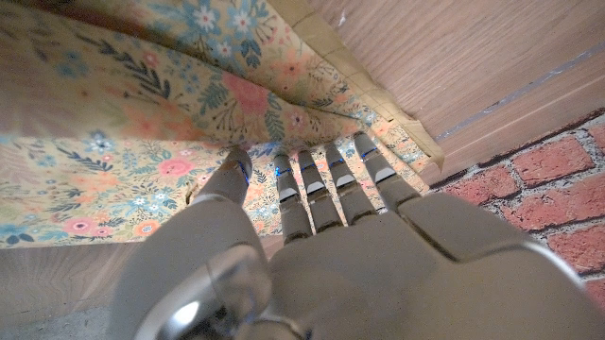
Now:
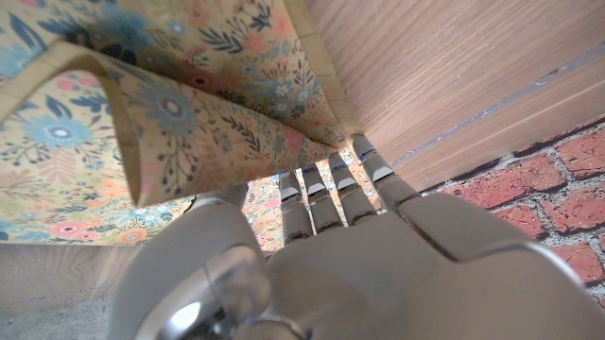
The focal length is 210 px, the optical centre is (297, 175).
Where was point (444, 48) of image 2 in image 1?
[409, 86]
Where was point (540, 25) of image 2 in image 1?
[477, 71]
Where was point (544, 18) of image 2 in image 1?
[479, 67]
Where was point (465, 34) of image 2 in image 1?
[423, 77]
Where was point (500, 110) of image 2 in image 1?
[458, 128]
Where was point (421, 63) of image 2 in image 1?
[392, 96]
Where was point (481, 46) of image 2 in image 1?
[436, 85]
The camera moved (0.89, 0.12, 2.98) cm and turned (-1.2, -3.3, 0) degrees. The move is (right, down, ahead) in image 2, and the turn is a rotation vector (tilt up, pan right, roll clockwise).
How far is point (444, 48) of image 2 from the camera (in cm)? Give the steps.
Match in image 1: (409, 86)
Lens distortion: small, but non-square pixels can throw off triangulation
Depth by eye: about 10.7 cm
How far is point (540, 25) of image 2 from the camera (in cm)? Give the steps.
Match in image 1: (477, 71)
Lens distortion: small, but non-square pixels can throw off triangulation
Depth by eye: about 11.0 cm
